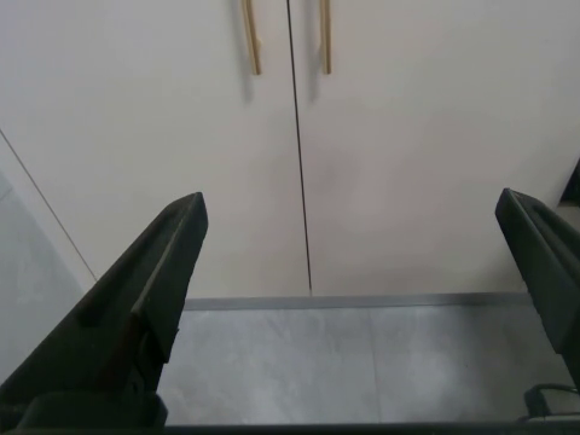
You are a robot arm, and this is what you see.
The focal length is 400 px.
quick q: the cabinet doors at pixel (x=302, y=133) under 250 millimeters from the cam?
no

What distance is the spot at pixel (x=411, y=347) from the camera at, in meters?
0.813 meters

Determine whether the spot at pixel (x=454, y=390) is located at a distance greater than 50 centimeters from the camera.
yes

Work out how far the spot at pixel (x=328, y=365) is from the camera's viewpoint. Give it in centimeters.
80.5 centimeters

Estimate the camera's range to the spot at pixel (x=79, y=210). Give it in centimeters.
64.5 centimeters

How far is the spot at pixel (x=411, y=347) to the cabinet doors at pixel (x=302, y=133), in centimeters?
53.8 centimeters

